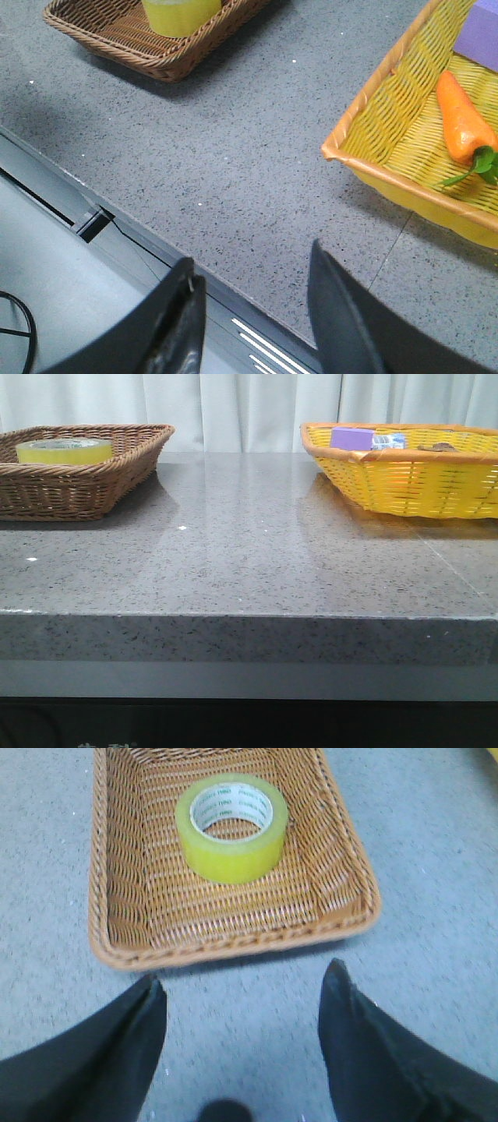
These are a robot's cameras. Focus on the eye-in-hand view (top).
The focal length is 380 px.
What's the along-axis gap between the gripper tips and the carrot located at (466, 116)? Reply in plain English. The gripper's remaining advance to be level with the carrot located at (466, 116) is 10.0 in.
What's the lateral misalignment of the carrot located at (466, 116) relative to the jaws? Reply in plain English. The sideways correction needed to align the end effector with the carrot located at (466, 116) is 7.7 in right.
